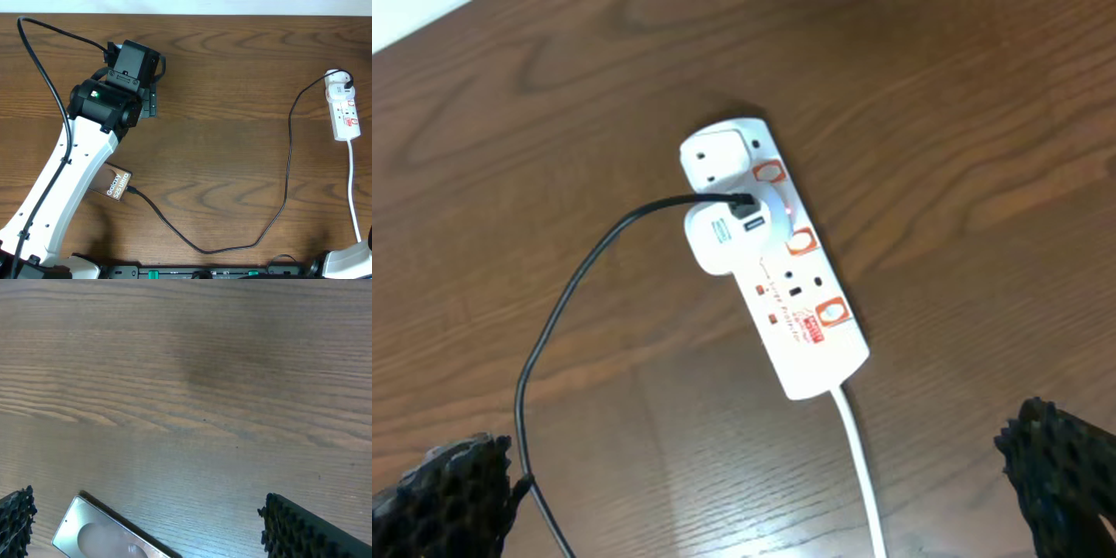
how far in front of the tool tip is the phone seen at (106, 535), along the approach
156mm
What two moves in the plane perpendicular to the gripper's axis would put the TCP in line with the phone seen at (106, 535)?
Left 60mm; down 207mm
